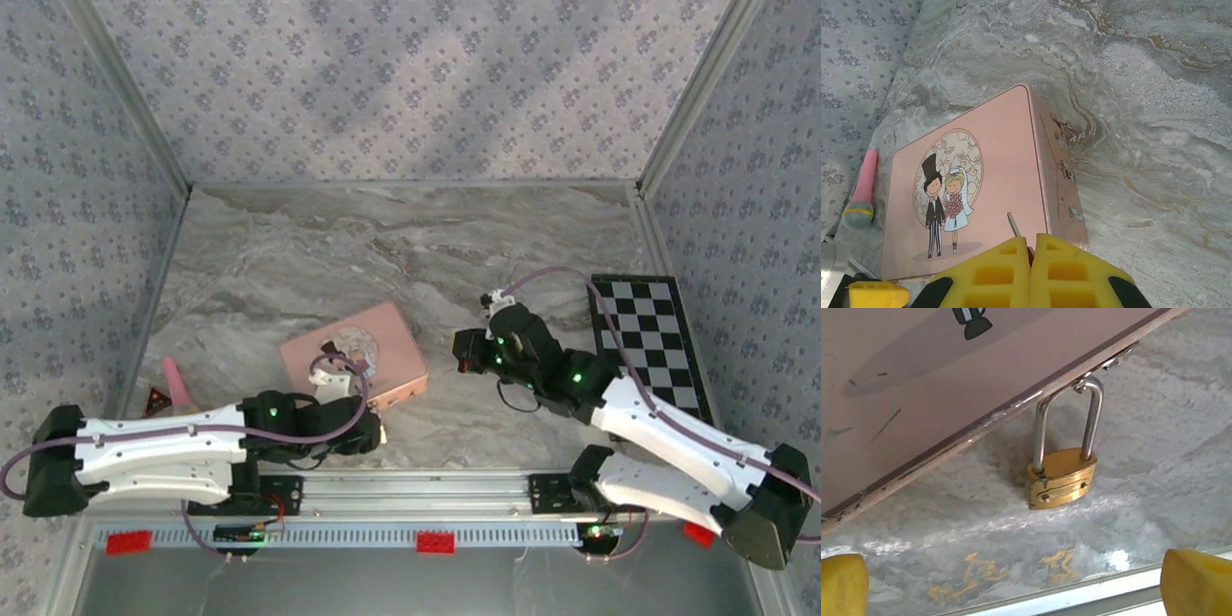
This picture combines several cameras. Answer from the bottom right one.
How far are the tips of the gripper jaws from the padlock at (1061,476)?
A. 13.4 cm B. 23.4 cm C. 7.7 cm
C

